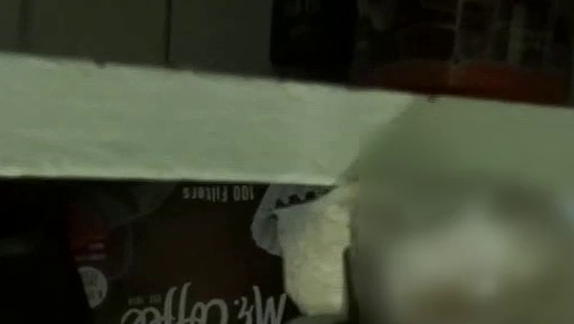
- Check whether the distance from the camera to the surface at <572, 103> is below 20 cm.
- No.
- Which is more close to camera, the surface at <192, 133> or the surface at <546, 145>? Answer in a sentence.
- The surface at <192, 133> is closer.
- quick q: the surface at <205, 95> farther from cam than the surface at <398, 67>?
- No.
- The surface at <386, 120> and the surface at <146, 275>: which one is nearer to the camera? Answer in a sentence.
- It's the surface at <386, 120>.
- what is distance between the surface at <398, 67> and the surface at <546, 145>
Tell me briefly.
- roughly 18.8 cm
